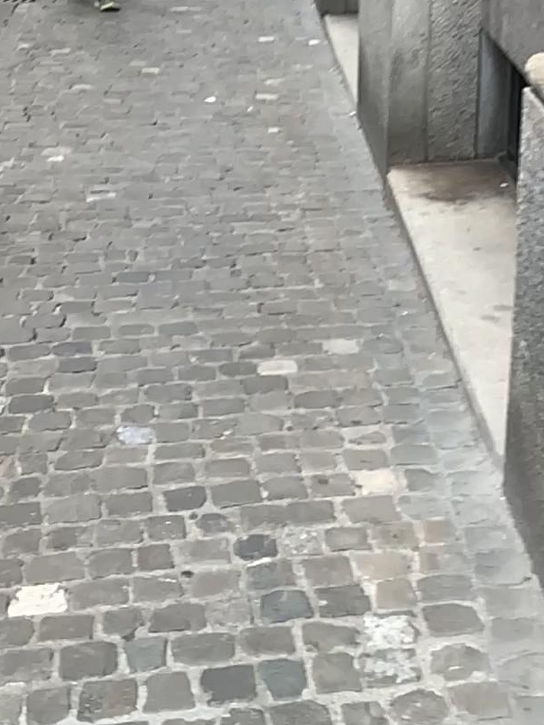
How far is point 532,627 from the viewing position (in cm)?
246

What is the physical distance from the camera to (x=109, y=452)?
3.12 m

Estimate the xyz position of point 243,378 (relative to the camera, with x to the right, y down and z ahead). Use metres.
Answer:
(-0.07, 0.04, 3.43)

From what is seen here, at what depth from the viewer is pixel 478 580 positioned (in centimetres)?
261

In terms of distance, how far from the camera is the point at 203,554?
2.75 m

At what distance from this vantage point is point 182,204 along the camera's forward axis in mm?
4613

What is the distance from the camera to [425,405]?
3.28m

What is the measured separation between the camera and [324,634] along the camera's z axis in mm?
2492

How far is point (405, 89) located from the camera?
15.8 ft

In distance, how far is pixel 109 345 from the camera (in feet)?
11.9
